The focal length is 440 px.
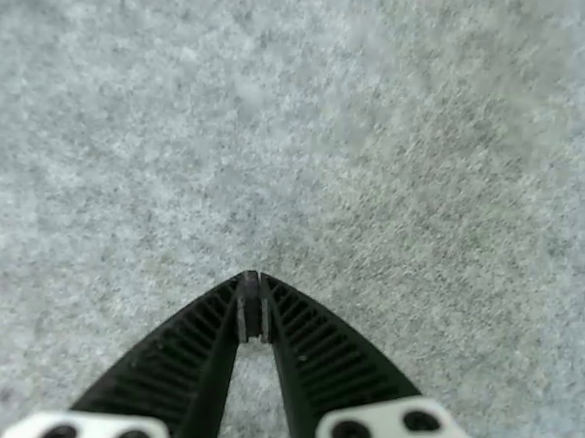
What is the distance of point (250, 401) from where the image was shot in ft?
0.468

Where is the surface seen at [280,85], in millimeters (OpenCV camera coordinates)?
(-4, -39, 131)

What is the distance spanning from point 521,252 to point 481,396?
0.051 m

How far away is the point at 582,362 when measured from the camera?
0.531 feet

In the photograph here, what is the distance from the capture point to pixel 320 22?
5.13 inches

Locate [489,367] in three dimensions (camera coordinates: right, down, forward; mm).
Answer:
(67, 50, 155)

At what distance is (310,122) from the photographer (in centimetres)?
13.4

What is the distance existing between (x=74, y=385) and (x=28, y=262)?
0.128ft

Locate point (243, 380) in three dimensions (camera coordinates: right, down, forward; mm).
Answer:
(-16, 51, 141)

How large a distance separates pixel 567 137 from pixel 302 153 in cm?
8.8

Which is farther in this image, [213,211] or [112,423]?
[213,211]

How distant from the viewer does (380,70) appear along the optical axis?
0.136 m

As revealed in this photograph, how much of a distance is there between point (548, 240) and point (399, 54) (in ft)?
0.261

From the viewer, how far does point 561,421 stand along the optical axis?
0.164 meters

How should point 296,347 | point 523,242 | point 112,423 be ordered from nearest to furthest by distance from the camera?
1. point 112,423
2. point 296,347
3. point 523,242

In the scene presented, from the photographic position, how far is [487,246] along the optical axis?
0.150 meters

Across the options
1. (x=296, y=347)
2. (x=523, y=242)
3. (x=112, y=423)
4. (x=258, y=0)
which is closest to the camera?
(x=112, y=423)

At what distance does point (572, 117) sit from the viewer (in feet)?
0.487

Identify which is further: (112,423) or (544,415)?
(544,415)

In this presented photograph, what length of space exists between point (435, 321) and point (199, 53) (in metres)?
0.112

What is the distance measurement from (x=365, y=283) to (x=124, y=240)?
7.5 centimetres

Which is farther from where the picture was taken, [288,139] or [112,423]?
[288,139]

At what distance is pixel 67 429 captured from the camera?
7.2 centimetres
